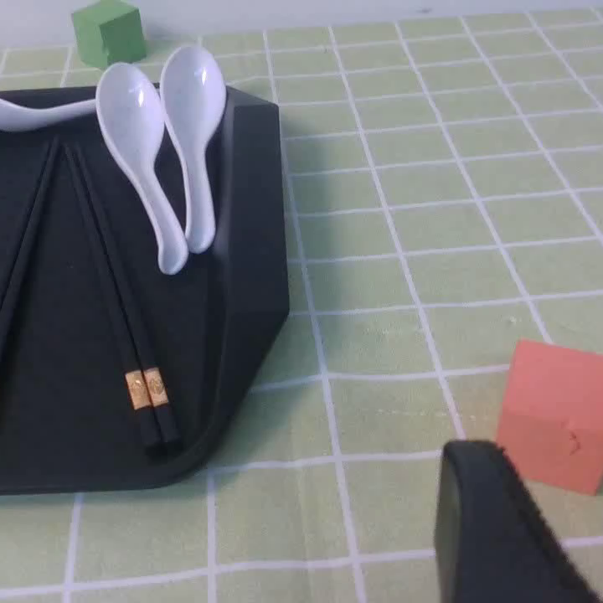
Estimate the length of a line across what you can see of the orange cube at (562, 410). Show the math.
Real size ≈ 4.8 cm
Edges: (546, 484), (576, 350)
Apparent size = √((576 - 546)² + (484 - 350)²) = 137 px
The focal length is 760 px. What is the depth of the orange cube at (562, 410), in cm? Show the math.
Distance from the camera = focal length × real size / apparent size = 760 × 4.8 / 137 = 26.6 cm
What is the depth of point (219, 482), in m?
0.280
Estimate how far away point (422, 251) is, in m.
0.368
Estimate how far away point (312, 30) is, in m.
0.561
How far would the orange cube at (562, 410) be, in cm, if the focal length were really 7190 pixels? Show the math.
Distance from the camera = focal length × real size / apparent size = 7190 × 4.8 / 137 = 251.9 cm
